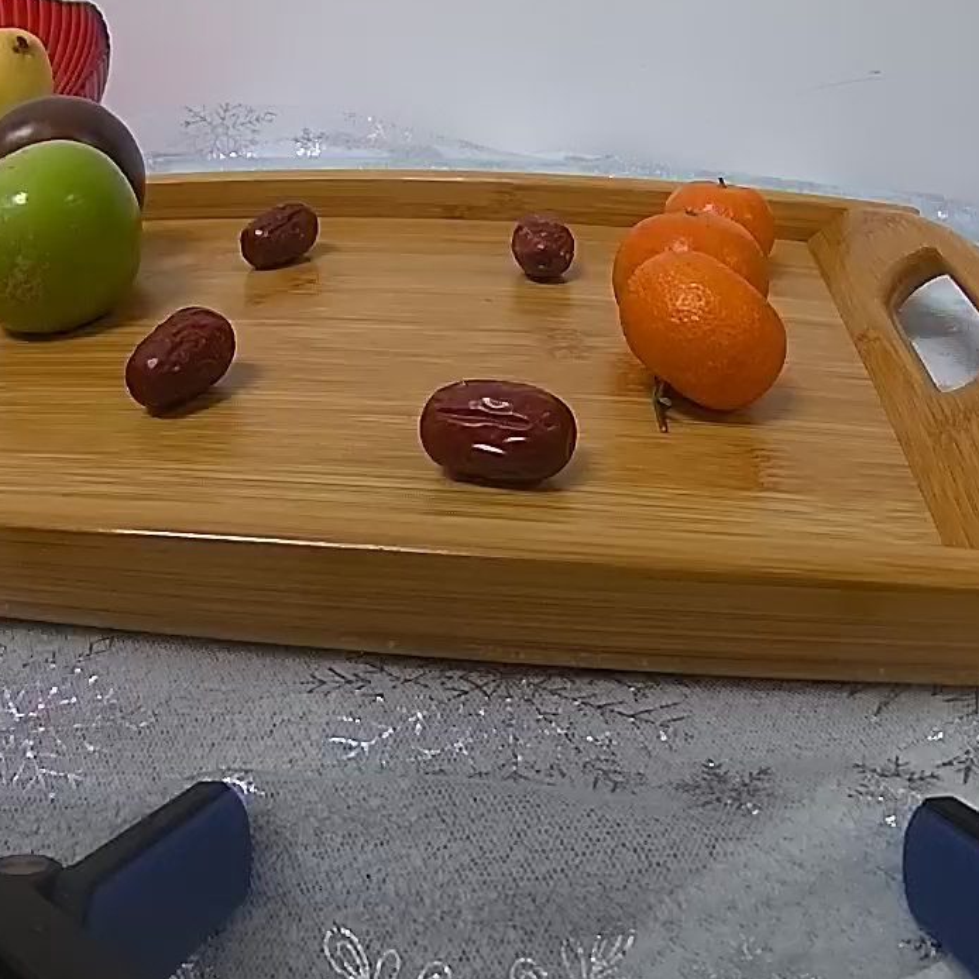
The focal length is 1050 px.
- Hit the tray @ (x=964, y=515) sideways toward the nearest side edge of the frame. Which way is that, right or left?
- right
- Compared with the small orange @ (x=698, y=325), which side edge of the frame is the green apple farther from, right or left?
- right
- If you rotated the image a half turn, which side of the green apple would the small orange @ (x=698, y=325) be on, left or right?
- left
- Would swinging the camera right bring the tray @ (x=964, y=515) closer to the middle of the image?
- yes
